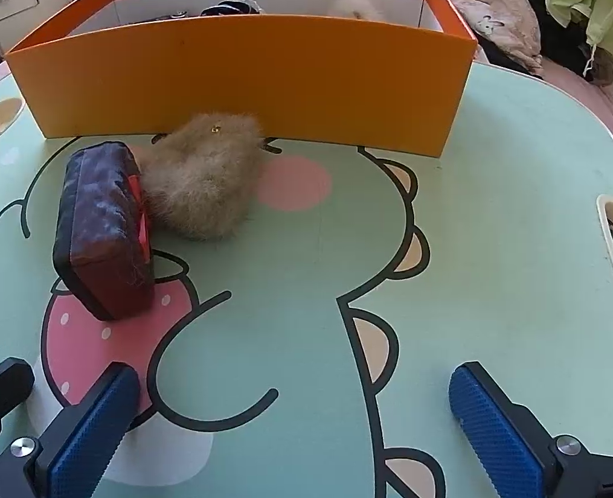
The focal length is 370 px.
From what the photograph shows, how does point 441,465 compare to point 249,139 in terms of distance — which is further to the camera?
point 249,139

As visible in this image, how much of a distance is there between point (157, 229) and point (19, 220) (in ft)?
0.282

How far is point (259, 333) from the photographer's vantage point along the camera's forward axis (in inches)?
4.76

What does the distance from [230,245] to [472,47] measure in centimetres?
12.6

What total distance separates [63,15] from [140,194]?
6.91 inches

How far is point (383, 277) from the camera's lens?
0.443 ft

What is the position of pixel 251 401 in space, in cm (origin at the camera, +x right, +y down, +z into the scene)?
(-1.7, 4.7, 10.7)

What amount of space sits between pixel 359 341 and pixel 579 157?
198 mm

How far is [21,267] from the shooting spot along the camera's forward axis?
0.435 feet

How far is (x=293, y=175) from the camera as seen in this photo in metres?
0.165

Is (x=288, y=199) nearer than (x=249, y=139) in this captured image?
No

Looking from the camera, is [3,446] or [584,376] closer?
[3,446]

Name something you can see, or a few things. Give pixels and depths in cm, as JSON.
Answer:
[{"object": "dark pouch", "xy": [105, 229], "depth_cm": 9.8}, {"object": "orange box", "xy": [246, 81], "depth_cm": 15.0}, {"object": "green worktop", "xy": [505, 232], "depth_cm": 15.0}]

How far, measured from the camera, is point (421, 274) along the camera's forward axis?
0.136 meters

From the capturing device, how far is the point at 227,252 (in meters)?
0.140

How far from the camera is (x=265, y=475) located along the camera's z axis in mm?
94

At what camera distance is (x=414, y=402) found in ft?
0.353

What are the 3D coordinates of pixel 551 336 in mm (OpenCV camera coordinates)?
(96, 33, 120)
